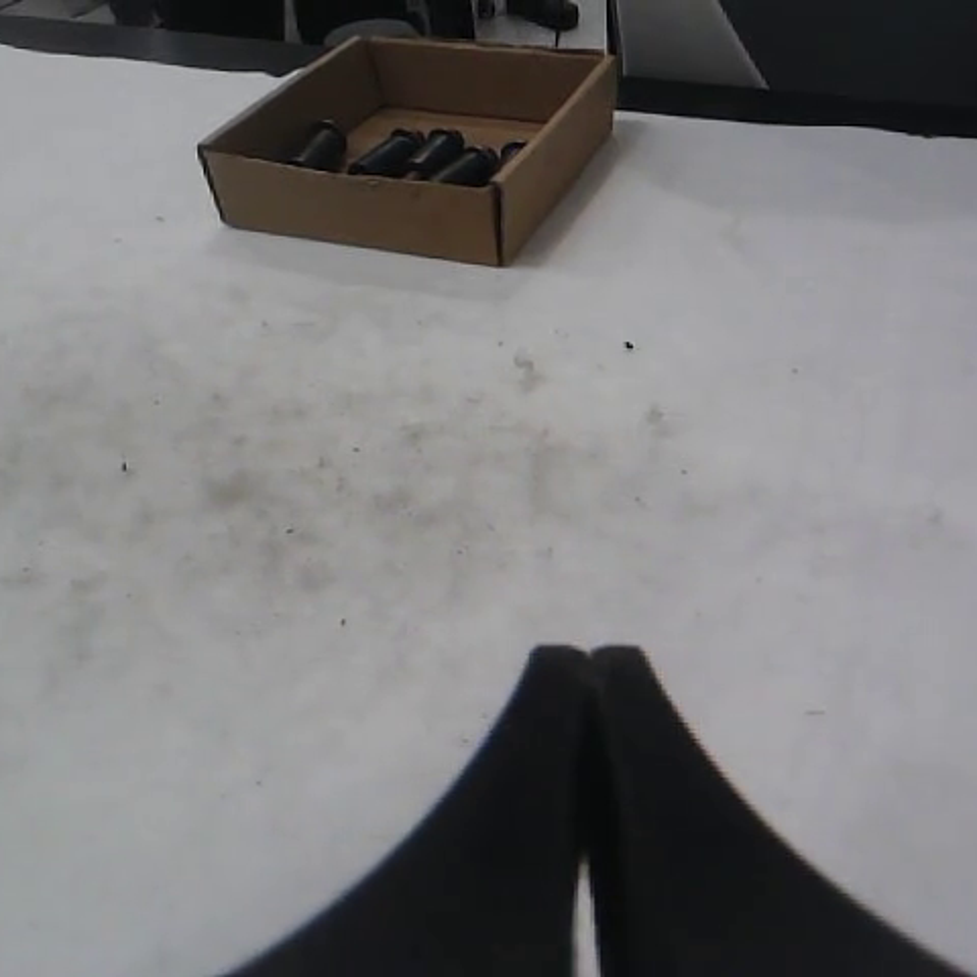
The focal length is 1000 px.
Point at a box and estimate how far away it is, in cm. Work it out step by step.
Position in the image: (357, 210)
Edge pixels: (232, 118), (587, 164)
Apparent size = √((587 − 232)² + (164 − 118)²) = 358 px
Real size ≈ 17.3 cm
Distance from the camera = focal length × real size / apparent size = 1000 × 17.3 / 358 = 48.3 cm
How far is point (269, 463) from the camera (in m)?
0.354
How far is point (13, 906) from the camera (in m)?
0.235
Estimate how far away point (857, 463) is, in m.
0.340
